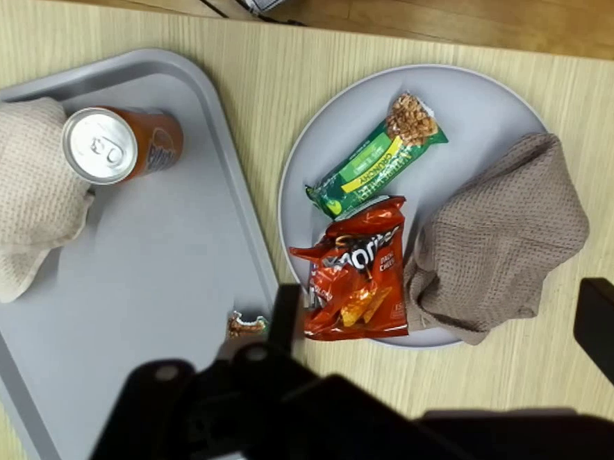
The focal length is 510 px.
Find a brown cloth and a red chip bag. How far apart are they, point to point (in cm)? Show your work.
Brown cloth: at (500, 228), depth ≈ 42.6 cm
Red chip bag: at (375, 278), depth ≈ 43.5 cm
Gap in the image plane ≈ 11.3 cm
Depth gap = 43.5 − 42.6 = 0.9 cm
Total distance = √(gap in the image plane² + depth gap²) = √(11.3² + 0.9²) = 11.3 cm
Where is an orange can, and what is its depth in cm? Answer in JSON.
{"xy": [156, 143], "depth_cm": 39.2}
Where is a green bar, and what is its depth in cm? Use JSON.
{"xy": [371, 158], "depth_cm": 43.9}
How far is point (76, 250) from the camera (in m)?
0.484
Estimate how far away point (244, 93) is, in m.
0.453
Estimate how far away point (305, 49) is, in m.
0.444
